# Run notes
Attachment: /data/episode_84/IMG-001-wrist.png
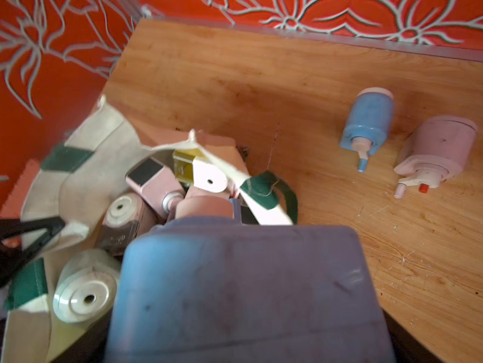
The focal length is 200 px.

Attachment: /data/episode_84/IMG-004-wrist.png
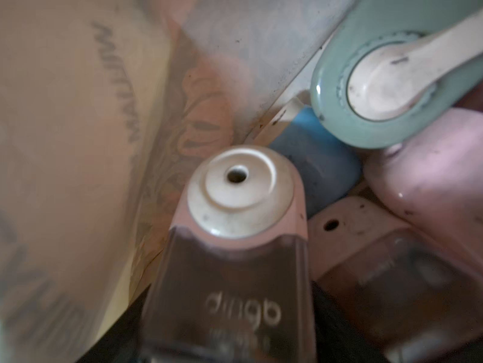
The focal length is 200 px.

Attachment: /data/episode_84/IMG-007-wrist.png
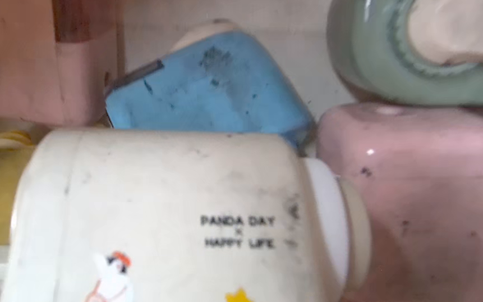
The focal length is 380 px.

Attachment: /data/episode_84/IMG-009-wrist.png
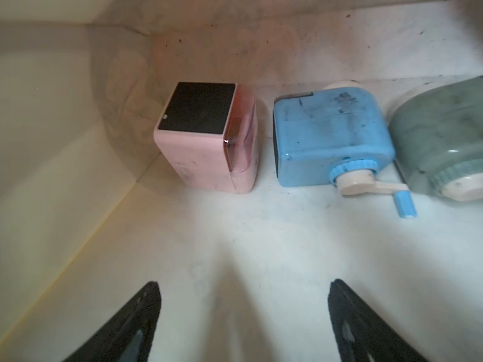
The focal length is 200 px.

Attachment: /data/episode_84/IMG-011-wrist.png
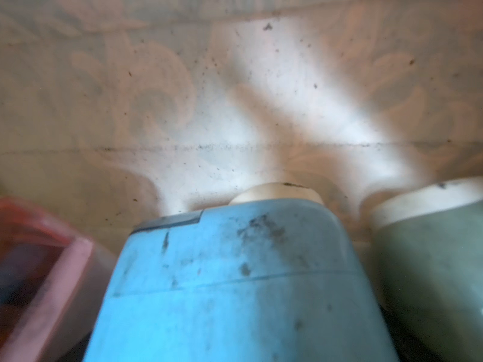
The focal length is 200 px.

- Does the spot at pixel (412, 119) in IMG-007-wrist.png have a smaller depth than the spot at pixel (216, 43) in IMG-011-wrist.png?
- nope
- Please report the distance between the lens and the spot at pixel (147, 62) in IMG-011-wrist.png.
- 3.4 in
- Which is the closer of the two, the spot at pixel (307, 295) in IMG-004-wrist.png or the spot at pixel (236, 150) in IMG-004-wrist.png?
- the spot at pixel (307, 295) in IMG-004-wrist.png
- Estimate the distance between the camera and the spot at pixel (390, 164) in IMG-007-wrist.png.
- 5.8 in
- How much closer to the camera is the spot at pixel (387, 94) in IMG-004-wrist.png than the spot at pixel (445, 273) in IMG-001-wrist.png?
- 7.7 in
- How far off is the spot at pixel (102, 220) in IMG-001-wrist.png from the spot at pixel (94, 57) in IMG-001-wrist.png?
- 21.8 in
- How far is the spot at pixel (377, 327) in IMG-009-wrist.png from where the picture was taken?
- 2.6 in
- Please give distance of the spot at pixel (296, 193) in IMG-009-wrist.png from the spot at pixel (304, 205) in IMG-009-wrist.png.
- 0.5 in
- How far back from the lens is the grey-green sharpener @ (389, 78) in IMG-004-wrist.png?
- 3.0 in
